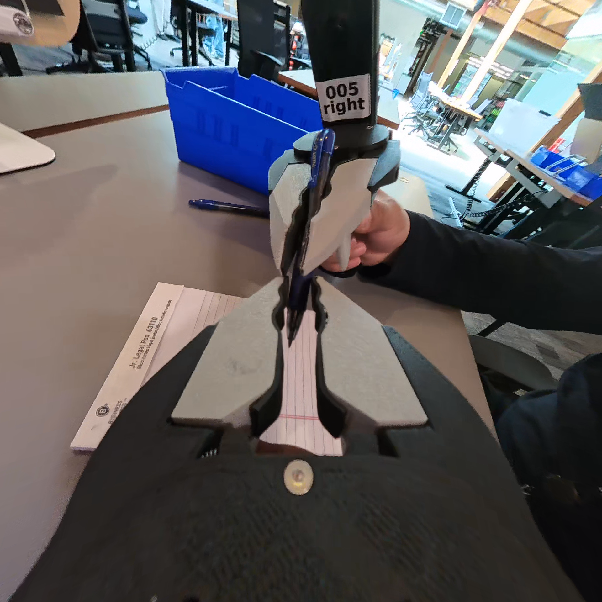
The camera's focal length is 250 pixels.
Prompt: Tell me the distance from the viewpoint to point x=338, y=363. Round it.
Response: 8 centimeters

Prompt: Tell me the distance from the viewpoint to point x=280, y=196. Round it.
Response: 16 centimeters

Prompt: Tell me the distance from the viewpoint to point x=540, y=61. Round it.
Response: 462 centimeters

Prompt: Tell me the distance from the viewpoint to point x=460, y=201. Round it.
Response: 334 centimeters

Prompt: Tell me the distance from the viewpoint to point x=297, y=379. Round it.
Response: 20 centimeters

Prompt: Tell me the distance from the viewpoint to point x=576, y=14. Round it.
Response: 431 centimeters

